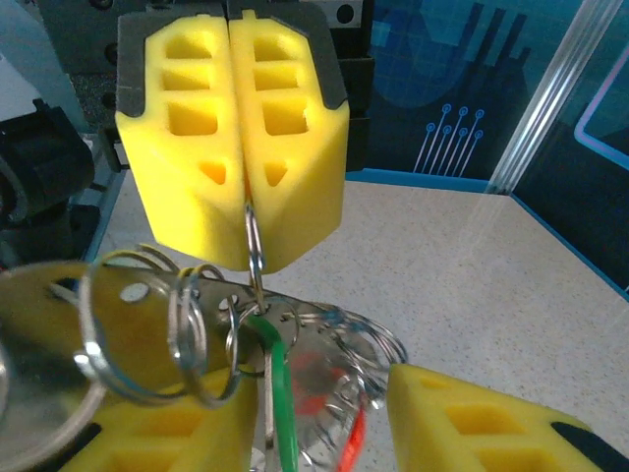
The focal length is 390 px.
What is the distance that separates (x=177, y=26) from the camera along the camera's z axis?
9.4cm

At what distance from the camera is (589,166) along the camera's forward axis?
0.668m

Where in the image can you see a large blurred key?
[39, 374]

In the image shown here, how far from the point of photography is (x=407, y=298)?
456 millimetres

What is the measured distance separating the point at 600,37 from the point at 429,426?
0.843 meters

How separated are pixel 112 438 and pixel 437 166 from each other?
81.2cm

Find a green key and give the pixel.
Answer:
(282,393)

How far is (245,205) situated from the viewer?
73 millimetres

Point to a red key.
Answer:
[353,448]

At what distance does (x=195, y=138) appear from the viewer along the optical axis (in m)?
0.078

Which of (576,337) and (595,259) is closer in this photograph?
(576,337)

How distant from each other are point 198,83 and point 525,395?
16.33 inches

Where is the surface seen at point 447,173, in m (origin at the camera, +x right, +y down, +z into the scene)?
(0.279, -0.141, 0.813)

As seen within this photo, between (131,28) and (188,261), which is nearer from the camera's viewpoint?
(131,28)

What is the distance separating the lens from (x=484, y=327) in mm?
443

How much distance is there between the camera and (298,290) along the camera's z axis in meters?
0.429

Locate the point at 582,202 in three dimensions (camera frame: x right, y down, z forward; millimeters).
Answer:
(473, -67, 676)

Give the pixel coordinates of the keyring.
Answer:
(254,246)

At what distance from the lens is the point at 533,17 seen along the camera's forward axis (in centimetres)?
64.6

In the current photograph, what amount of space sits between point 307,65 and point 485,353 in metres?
0.402

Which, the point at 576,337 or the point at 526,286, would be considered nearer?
the point at 576,337
